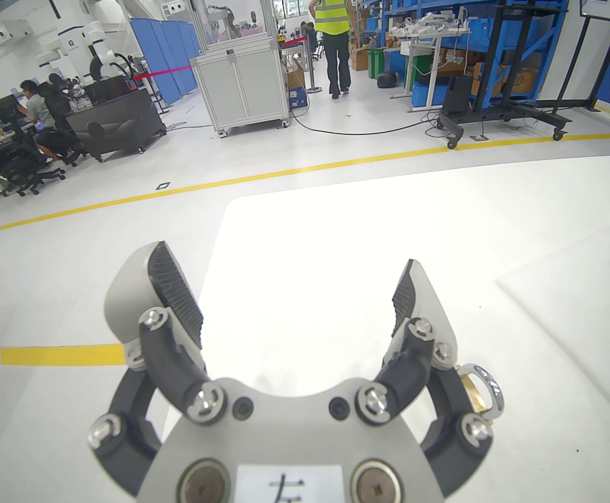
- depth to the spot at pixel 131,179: 2.57 meters.
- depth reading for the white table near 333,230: 0.36 meters.
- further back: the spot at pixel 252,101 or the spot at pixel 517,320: The spot at pixel 252,101.
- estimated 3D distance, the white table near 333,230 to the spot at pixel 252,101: 3.15 meters.
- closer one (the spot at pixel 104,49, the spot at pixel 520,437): The spot at pixel 520,437.
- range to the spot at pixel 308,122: 2.88 meters.
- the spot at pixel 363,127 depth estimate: 2.49 meters.
